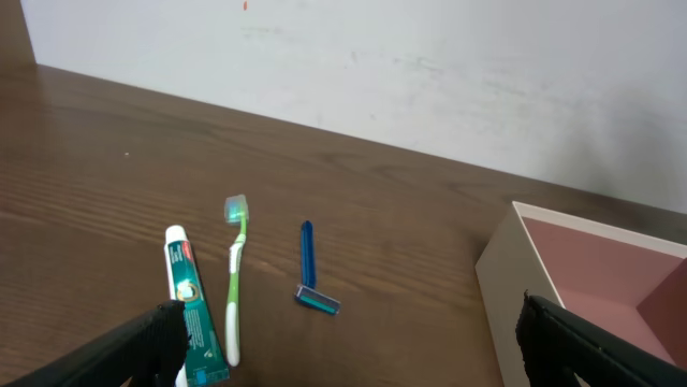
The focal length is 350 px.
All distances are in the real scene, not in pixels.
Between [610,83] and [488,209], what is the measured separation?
0.932 ft

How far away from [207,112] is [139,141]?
0.462 ft

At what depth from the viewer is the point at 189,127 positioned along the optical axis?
0.519 meters

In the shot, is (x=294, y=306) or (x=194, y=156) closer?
(x=294, y=306)

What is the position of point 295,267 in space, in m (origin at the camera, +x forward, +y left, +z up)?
(0.334, 0.049, -0.070)

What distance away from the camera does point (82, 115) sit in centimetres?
48.1

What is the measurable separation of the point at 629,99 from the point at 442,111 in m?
0.292

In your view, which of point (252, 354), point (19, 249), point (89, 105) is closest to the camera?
point (252, 354)

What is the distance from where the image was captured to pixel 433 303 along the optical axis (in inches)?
13.05

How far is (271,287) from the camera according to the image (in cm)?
30.7

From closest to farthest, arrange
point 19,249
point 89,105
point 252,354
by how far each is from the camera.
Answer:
point 252,354
point 19,249
point 89,105

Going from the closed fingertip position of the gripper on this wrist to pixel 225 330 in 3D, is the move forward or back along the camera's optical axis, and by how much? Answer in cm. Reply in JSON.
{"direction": "forward", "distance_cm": 16.0}

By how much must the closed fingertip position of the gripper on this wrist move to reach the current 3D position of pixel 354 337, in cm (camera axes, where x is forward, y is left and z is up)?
(18.9, -0.7, -8.3)

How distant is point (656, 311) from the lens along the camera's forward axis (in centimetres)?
35.2

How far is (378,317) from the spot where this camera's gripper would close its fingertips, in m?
0.224

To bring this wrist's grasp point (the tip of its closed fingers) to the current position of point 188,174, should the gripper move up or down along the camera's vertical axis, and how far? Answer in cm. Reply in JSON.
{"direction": "up", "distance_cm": 5.7}

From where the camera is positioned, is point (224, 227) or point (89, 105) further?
point (89, 105)

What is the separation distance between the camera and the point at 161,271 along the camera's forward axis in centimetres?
29.6

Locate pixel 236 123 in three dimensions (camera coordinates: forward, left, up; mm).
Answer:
(567, 179, 115)

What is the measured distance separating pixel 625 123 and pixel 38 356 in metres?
0.777

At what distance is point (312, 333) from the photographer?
278mm

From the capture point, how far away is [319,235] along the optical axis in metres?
0.379

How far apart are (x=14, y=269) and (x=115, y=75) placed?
0.441 metres

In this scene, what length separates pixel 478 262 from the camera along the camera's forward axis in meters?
0.379

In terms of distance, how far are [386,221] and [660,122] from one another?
20.02 inches

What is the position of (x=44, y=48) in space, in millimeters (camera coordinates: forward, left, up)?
(579, 507, 243)
